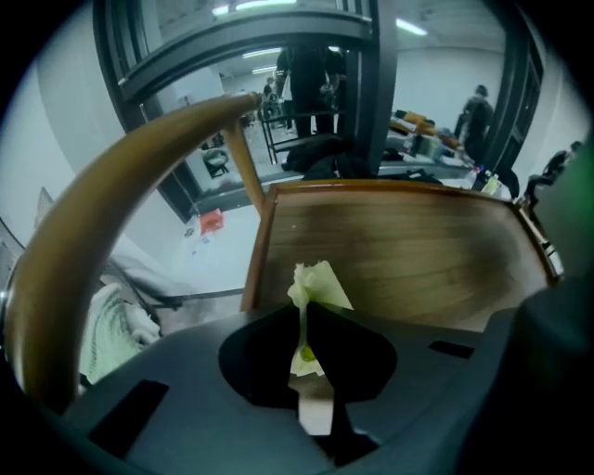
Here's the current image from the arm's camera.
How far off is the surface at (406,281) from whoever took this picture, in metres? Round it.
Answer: 0.12 m.
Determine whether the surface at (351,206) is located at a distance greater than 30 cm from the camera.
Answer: No.
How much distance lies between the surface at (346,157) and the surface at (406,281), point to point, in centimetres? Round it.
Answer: 52 cm.
